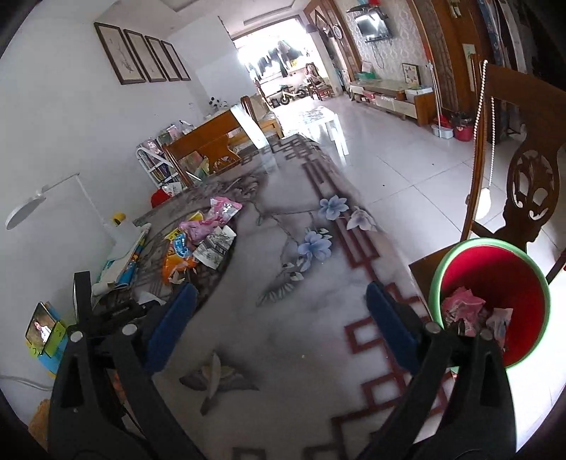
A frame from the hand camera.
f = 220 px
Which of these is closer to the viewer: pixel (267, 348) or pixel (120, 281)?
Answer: It's pixel (267, 348).
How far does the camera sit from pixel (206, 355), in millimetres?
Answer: Estimated at 251 millimeters.
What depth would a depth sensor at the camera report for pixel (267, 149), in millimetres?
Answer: It's about 748 millimeters away.
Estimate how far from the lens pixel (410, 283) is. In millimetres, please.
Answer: 218 millimeters or so.
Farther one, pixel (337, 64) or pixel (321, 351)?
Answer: The more distant is pixel (337, 64).
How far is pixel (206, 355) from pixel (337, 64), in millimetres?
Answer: ~5136 millimeters
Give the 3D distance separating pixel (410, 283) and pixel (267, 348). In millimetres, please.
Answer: approx 189 millimeters
